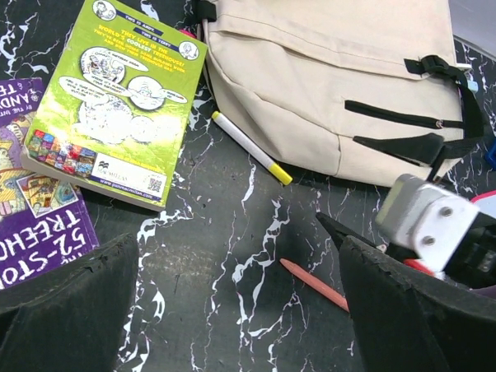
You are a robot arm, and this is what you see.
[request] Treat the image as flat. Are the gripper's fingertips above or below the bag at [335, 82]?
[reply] Below.
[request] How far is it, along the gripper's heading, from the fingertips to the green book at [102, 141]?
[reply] 17.0 centimetres.
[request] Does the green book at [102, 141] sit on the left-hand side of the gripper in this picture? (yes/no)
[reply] Yes.
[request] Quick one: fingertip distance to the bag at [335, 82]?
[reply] 38.1 centimetres.
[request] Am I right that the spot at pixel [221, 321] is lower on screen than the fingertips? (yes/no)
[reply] Yes.
